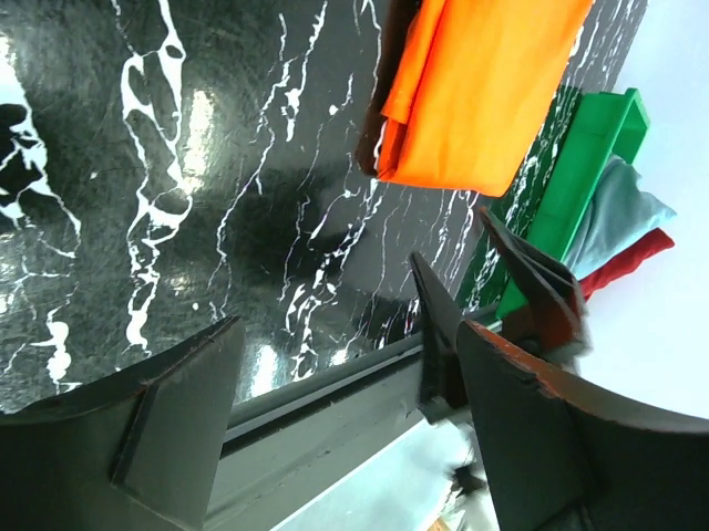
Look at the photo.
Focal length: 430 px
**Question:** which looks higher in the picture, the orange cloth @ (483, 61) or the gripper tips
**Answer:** The orange cloth @ (483, 61) is higher in the picture.

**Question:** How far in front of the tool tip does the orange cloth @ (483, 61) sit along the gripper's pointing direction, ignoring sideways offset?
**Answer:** 21.8 centimetres forward.

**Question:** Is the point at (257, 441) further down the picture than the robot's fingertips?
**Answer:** Yes.

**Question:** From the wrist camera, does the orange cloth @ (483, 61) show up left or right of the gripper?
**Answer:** Looks like right.

